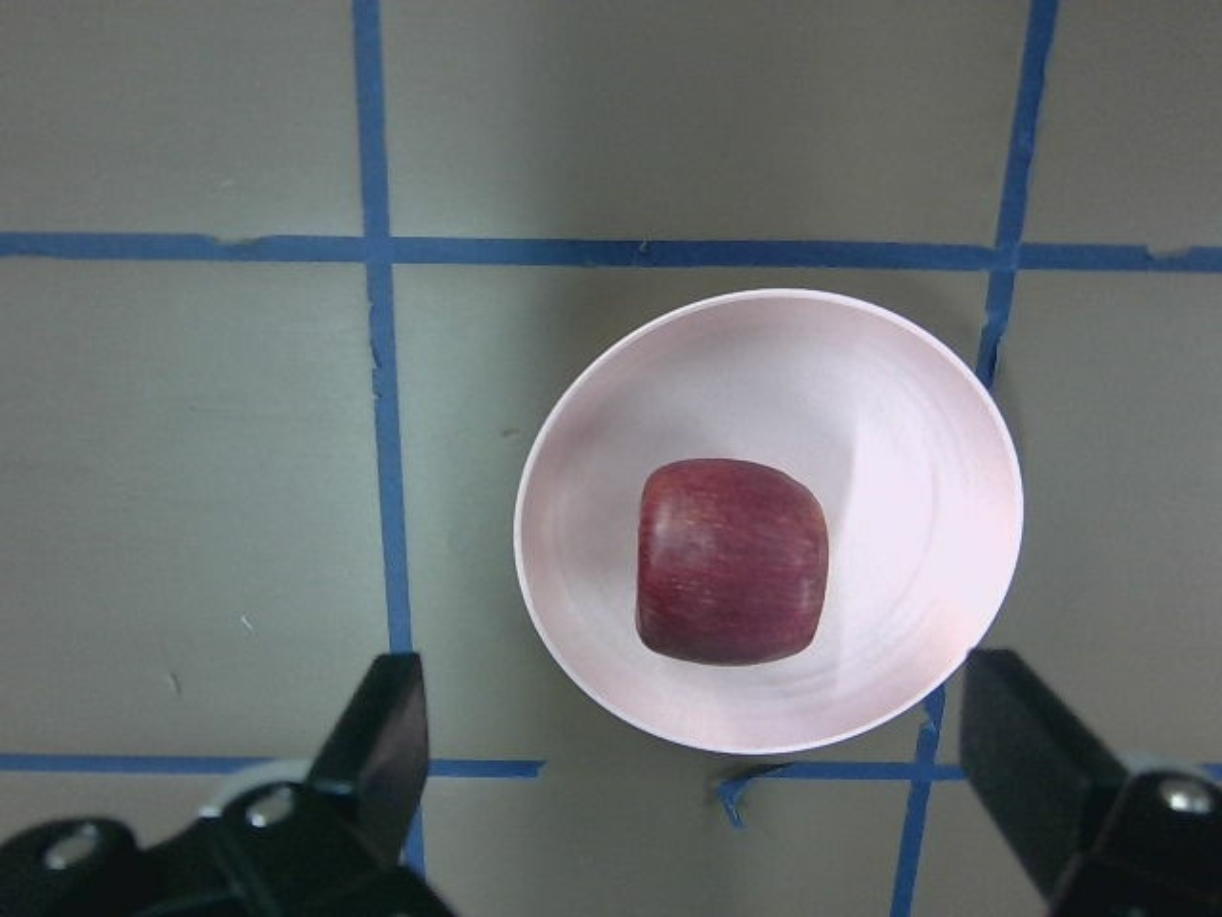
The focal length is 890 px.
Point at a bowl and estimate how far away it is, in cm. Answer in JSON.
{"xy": [821, 386], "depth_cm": 34.8}
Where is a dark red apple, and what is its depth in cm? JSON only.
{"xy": [732, 545], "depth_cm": 29.5}
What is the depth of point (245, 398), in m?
0.354
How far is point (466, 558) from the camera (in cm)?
37.8
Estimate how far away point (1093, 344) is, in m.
0.349
